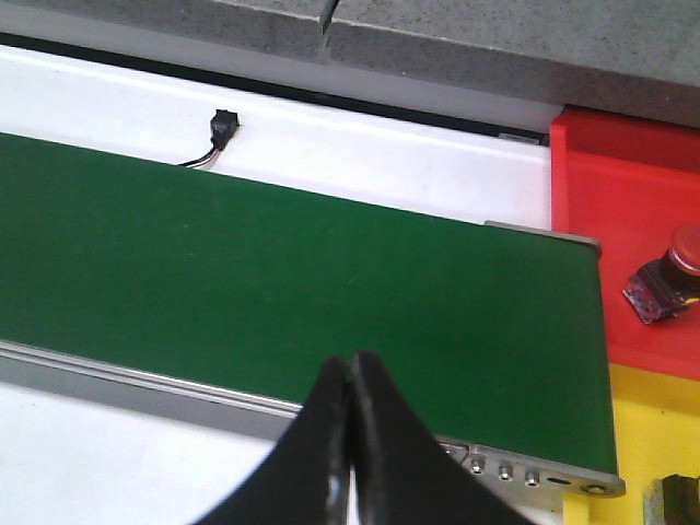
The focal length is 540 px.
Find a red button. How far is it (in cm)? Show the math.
Position in the image: (686, 235)
Endpoints: (685, 224), (685, 271)
Size in the image = 271 - 224 = 47 px
Real size ≈ 3.2 cm
Distance = focal length × real size / size in the image = 540 × 3.2 / 47 = 36.8 cm
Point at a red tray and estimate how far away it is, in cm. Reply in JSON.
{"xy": [626, 174], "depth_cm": 50.1}
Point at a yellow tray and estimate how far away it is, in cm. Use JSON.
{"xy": [657, 405], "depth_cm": 36.5}
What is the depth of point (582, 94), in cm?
45.7
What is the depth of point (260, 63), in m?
0.518
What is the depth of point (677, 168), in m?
0.502
